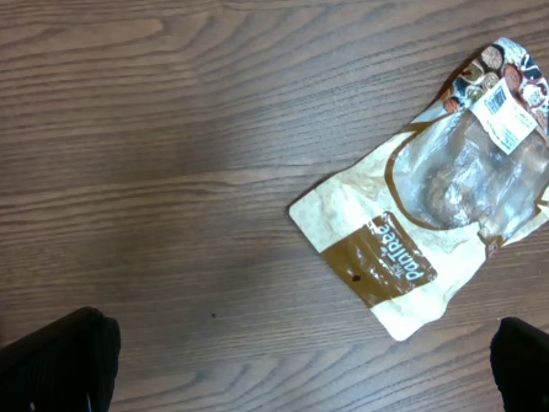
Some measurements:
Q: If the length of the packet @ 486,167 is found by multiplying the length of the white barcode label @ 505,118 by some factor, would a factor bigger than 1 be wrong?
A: No.
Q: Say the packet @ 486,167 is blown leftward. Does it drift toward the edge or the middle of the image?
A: The middle.
